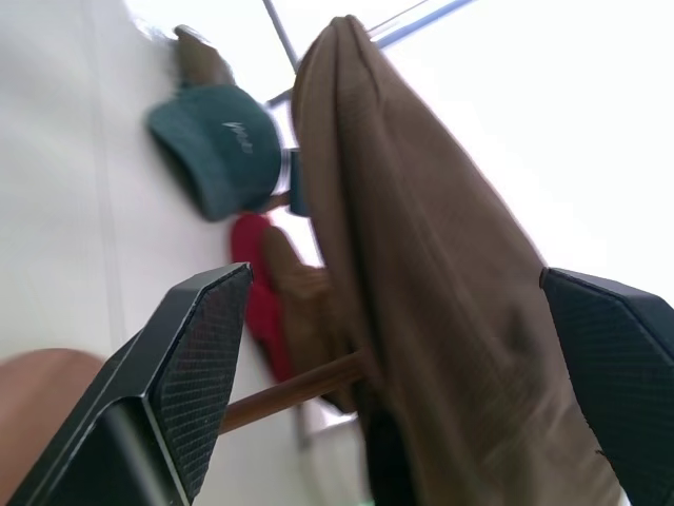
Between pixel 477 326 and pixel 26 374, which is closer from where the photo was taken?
pixel 477 326

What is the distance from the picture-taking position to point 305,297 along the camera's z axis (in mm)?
491

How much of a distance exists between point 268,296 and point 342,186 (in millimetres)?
371

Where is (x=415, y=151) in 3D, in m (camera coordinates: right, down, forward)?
(0.025, -0.030, 0.123)

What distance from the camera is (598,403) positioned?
81mm

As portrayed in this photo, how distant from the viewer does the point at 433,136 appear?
0.131 meters

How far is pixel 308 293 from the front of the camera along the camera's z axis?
496 mm

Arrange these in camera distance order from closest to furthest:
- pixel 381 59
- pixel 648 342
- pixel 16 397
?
1. pixel 648 342
2. pixel 381 59
3. pixel 16 397

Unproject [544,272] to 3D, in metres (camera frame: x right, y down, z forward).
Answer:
(0.049, 0.005, 0.095)

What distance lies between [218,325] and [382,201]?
0.172 ft

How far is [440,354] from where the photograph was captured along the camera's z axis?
9.0cm

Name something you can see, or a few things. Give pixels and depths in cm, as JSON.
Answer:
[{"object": "cap", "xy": [223, 148], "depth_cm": 53.5}]

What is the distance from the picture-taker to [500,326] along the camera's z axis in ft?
0.322

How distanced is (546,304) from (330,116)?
0.262 ft

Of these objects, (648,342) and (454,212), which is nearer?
(648,342)

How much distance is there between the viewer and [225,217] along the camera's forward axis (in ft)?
1.860

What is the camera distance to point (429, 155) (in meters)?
0.126
